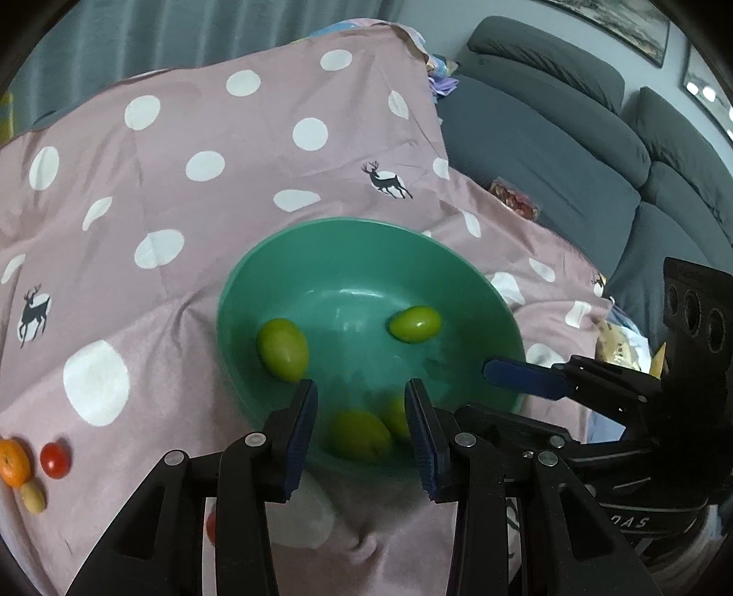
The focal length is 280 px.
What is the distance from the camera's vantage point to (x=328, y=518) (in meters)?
0.125

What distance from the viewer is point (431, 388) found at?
232 mm

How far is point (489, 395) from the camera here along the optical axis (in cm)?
18.2

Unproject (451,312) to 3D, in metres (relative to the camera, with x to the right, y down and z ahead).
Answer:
(0.081, 0.000, 0.252)

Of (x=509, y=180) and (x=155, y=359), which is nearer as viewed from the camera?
(x=155, y=359)

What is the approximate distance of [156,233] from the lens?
0.895ft

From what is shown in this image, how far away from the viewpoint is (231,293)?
6.31 inches

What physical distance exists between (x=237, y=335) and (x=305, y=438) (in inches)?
3.98

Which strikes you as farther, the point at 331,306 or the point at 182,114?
the point at 182,114

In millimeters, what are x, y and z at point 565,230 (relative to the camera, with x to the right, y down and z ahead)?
(452, -186, 498)

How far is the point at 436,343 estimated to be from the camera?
256mm

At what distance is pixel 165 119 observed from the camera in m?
0.305

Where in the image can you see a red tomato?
(55, 460)

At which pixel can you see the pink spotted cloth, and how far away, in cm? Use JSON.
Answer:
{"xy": [183, 137], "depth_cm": 33.7}

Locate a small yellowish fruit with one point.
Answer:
(32,497)

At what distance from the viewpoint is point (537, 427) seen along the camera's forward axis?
93 millimetres

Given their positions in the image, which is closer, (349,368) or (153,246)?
(349,368)

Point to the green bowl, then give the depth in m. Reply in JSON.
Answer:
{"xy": [257, 274], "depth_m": 0.191}

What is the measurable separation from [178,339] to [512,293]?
0.415 metres

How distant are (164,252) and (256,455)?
0.967ft

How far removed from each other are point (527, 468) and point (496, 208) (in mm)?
592
